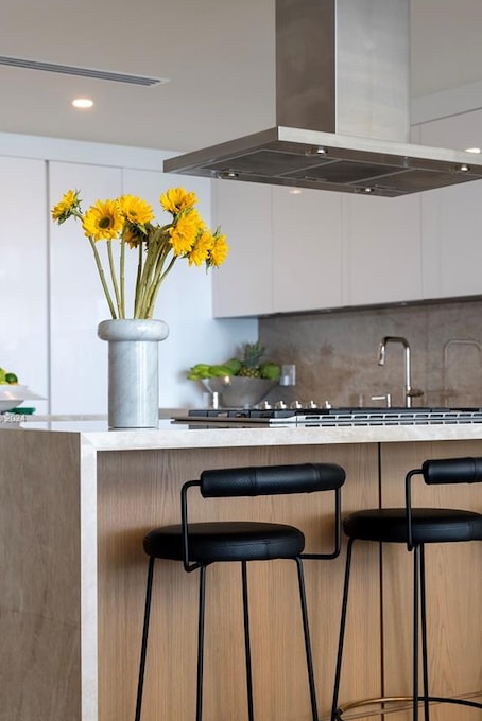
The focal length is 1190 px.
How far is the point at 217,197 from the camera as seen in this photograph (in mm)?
6928

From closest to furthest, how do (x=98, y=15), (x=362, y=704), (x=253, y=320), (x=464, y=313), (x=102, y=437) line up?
(x=102, y=437) < (x=362, y=704) < (x=98, y=15) < (x=464, y=313) < (x=253, y=320)

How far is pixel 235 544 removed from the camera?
2.66m

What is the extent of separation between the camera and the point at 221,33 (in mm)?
4399

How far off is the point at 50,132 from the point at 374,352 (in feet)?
6.64

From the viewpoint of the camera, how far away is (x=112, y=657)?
9.81 ft

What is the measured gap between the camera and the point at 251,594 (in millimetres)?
3233

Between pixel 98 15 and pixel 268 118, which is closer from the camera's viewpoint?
pixel 98 15

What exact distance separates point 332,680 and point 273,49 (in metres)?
2.43

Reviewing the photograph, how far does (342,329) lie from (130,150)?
5.05 ft

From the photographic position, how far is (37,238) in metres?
6.32

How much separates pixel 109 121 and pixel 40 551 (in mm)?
3540

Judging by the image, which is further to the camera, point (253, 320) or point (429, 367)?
point (253, 320)

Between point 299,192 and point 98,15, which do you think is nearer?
point 98,15

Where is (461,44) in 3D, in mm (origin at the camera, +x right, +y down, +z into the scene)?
(838, -1204, 4597)

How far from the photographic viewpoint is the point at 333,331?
652 cm

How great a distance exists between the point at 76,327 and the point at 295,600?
341 centimetres

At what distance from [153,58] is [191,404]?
8.68ft

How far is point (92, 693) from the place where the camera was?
259 cm

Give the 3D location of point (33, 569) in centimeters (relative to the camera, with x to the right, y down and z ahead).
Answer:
(-49, 49, 278)

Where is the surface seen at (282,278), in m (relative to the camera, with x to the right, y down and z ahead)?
(0.22, -0.44, 6.35)

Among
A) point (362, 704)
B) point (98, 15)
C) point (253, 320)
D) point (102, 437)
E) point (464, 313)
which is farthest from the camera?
point (253, 320)

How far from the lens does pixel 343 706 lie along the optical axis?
3.39 m
